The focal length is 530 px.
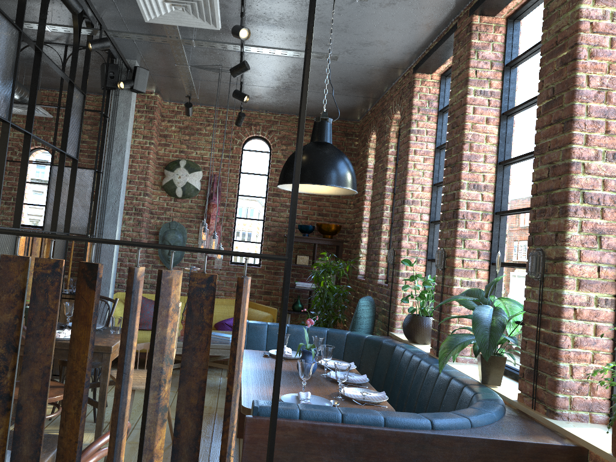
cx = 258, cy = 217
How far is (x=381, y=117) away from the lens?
236 inches

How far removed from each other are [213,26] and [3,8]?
229cm

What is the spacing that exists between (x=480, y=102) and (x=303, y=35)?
167 centimetres

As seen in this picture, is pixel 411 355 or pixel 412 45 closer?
pixel 411 355

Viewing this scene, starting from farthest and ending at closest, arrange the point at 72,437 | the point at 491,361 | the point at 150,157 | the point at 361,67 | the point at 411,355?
the point at 150,157 > the point at 361,67 > the point at 411,355 > the point at 491,361 > the point at 72,437

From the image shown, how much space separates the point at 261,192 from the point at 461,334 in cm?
455

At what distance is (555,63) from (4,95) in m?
3.09

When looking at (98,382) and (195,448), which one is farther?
(98,382)

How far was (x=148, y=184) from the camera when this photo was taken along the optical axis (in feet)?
22.1

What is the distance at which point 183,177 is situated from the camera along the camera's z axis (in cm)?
696

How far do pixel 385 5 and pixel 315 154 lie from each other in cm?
147

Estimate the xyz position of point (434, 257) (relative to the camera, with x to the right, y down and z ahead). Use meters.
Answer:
(1.58, 0.36, 4.74)

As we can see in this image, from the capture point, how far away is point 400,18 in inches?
162

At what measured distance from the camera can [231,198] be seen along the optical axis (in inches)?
280

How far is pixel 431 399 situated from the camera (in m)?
3.18

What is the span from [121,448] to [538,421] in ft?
6.74

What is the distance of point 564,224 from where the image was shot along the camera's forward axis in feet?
7.84

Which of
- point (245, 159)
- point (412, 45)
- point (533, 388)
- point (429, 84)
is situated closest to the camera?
point (533, 388)

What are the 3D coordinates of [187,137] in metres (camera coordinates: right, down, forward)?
(-0.94, -1.08, 7.14)

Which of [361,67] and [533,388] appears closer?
[533,388]

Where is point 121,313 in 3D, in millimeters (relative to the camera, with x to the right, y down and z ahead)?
(-1510, 1073, 5904)

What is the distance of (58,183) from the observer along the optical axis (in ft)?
14.4

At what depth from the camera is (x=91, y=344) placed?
112 centimetres
